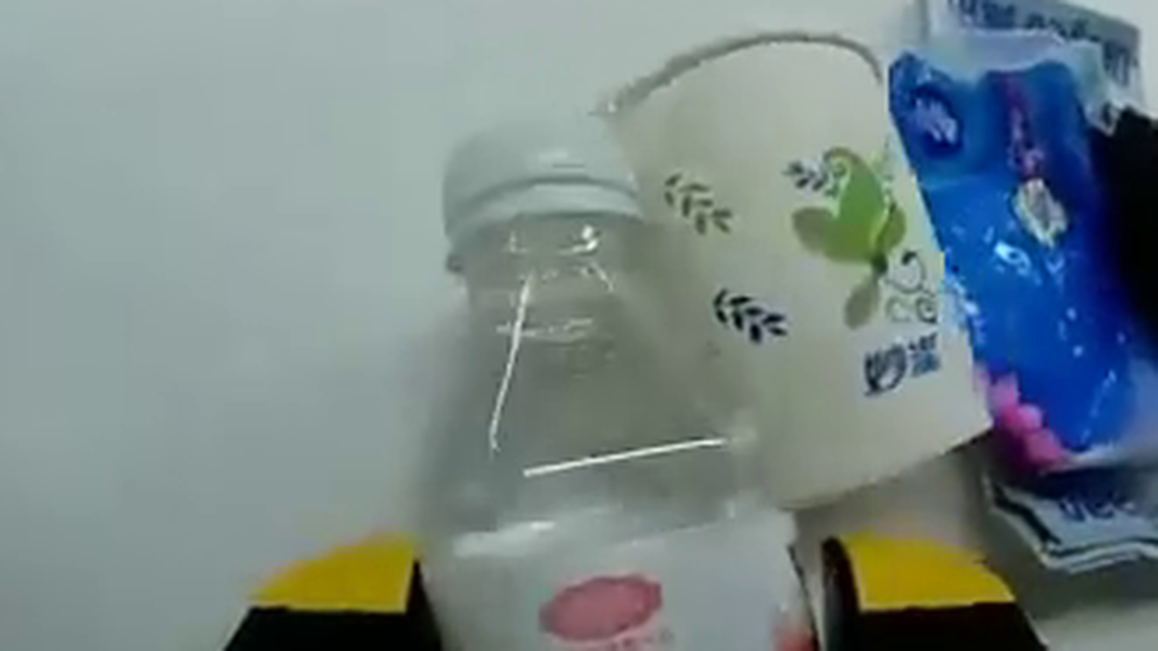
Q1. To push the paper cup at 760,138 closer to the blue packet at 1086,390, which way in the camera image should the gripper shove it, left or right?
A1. right

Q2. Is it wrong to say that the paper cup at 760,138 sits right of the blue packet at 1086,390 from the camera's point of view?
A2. yes

